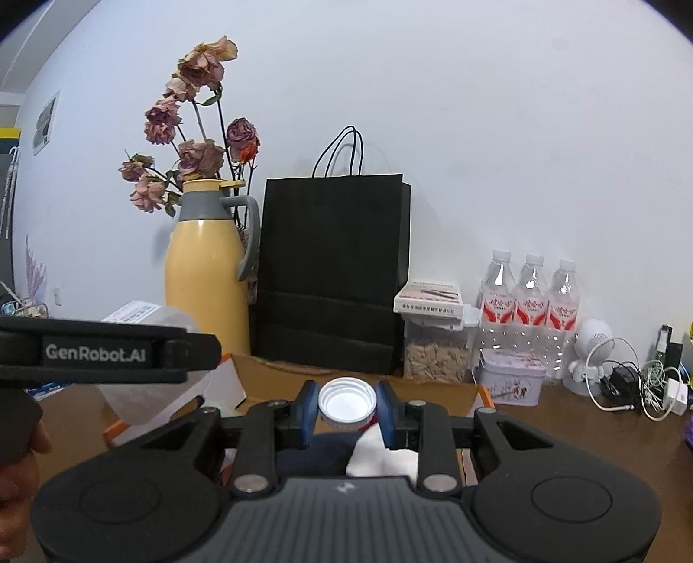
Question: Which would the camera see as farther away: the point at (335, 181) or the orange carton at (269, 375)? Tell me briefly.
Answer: Probably the point at (335, 181).

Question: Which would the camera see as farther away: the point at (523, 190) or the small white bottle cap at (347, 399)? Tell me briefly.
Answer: Probably the point at (523, 190).

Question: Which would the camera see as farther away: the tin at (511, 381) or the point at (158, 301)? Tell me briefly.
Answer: Probably the point at (158, 301).

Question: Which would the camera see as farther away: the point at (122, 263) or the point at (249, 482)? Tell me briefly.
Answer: Probably the point at (122, 263).

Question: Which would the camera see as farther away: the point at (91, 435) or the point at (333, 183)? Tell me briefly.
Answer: Probably the point at (333, 183).

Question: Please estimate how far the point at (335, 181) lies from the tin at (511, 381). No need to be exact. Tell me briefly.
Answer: Estimated: 417 mm.

